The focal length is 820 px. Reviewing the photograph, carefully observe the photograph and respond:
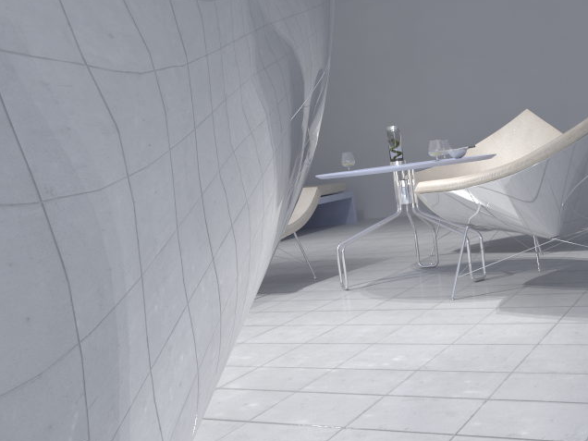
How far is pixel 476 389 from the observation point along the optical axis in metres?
2.01

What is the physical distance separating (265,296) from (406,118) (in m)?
4.36

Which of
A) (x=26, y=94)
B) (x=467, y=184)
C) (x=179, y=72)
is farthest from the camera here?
(x=467, y=184)

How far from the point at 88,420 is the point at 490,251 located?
4355 millimetres

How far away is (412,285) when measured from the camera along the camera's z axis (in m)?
3.69

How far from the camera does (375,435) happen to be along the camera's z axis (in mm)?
1758

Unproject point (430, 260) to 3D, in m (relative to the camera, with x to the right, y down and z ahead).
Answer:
(0.73, 0.21, 4.47)

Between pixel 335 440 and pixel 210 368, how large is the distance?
1.35 metres

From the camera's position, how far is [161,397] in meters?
0.39

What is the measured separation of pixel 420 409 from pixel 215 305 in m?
1.58

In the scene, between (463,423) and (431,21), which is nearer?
(463,423)

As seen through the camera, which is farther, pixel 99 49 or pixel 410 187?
pixel 410 187

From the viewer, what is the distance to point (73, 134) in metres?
0.24

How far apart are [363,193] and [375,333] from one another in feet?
17.8

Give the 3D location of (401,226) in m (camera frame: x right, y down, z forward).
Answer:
(0.87, 0.05, 6.73)

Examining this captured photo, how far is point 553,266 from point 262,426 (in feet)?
7.36

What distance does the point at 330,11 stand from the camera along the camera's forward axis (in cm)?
37

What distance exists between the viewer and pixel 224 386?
2.30m

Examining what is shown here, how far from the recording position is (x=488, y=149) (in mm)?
4878

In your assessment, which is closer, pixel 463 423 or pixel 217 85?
pixel 217 85

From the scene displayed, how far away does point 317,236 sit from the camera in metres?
6.81

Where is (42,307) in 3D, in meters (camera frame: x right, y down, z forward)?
(-0.08, 0.03, 0.26)

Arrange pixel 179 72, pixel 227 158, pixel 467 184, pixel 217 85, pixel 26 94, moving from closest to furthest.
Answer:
pixel 26 94 < pixel 179 72 < pixel 217 85 < pixel 227 158 < pixel 467 184
